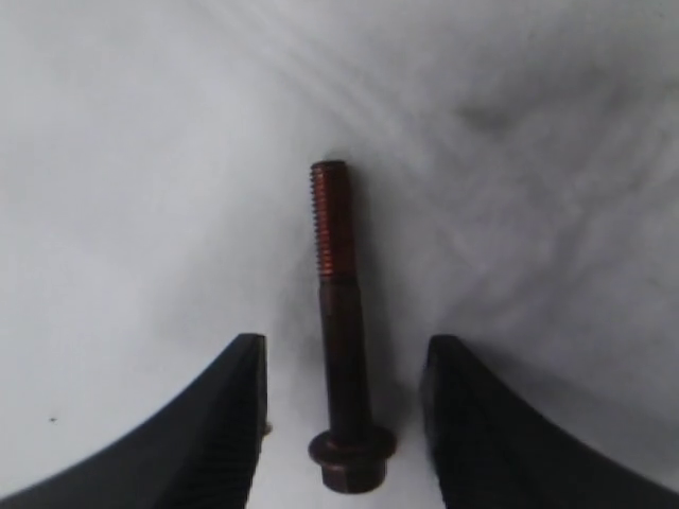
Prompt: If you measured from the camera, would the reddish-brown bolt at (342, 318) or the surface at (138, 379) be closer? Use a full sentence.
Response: Comparing how far the reddish-brown bolt at (342, 318) and the surface at (138, 379) are from the camera, the nearer is the reddish-brown bolt at (342, 318).

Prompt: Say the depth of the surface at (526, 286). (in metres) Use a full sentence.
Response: The distance from the camera to the surface at (526, 286) is 0.118 m.

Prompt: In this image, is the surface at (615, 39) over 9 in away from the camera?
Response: nope

